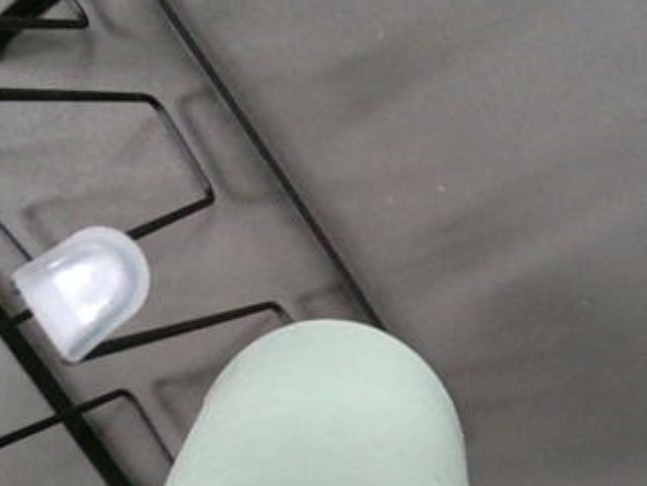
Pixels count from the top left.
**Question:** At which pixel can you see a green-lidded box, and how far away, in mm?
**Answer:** no green-lidded box in this image

**Question:** Check whether the distance from the camera to the spot at pixel (210, 259) is below 400 mm.
**Answer:** yes

**Question:** Can you estimate how far the spot at pixel (643, 85) is from the spot at pixel (367, 43)?
**Answer:** roughly 97 mm

